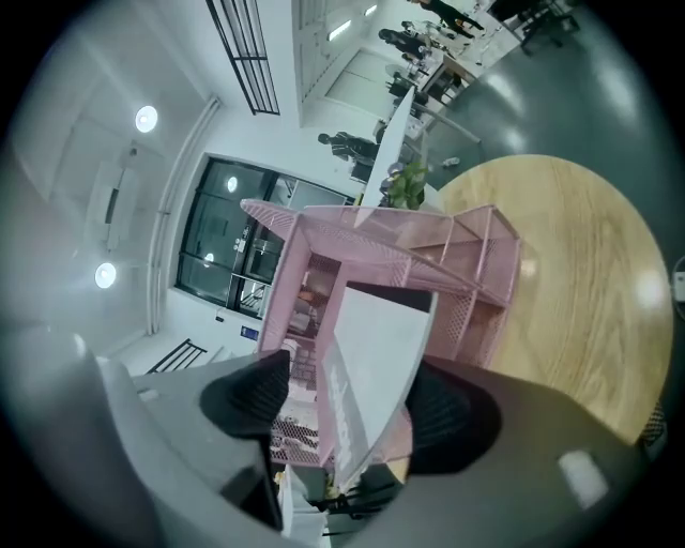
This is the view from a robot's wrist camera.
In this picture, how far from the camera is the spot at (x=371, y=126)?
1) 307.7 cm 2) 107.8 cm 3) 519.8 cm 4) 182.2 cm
1) 307.7 cm
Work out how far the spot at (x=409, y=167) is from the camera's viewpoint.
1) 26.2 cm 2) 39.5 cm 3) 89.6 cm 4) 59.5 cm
1) 26.2 cm
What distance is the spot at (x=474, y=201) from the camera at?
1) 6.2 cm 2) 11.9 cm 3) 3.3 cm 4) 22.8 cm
4) 22.8 cm
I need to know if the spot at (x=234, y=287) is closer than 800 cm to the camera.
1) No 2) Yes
2) Yes
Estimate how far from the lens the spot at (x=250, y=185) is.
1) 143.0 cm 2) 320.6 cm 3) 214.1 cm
2) 320.6 cm
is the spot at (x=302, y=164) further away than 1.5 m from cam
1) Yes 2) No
1) Yes
